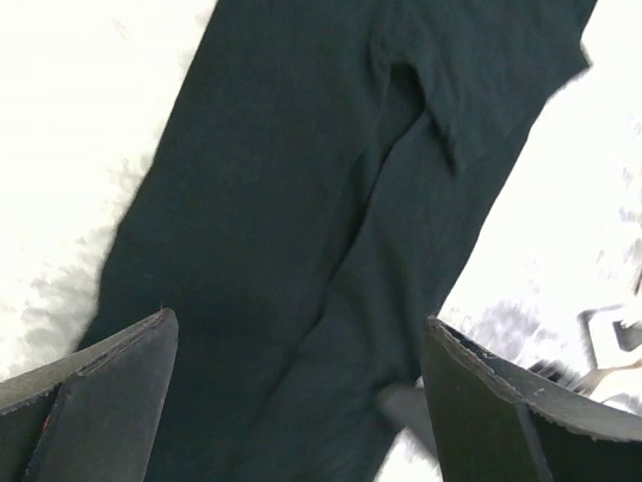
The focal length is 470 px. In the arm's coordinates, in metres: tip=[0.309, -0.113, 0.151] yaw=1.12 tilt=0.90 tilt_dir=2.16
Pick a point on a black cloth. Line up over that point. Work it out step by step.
Black cloth: at (347, 129)
Going straight down, the gripper lands at: (177, 271)
Error right in the image ≈ 0.110 m
Error up in the image ≈ 0.087 m
Image right, in the arm's axes = (cos(yaw), sin(yaw)) = (cos(1.12), sin(1.12)) = (0.436, 0.900)
Image up, in the arm's axes = (-sin(yaw), cos(yaw)) = (-0.900, 0.436)
Move = error right * image right + error up * image up = 0.110 * (0.436, 0.900) + 0.087 * (-0.900, 0.436) = (-0.030, 0.137) m
New position = tip + move = (0.309, -0.113) + (-0.030, 0.137) = (0.279, 0.024) m
Length of the move = sqrt((-0.030)^2 + 0.137^2) = 0.140 m
Already lined up (within 0.02 m)? 0.140 >= 0.02, so no
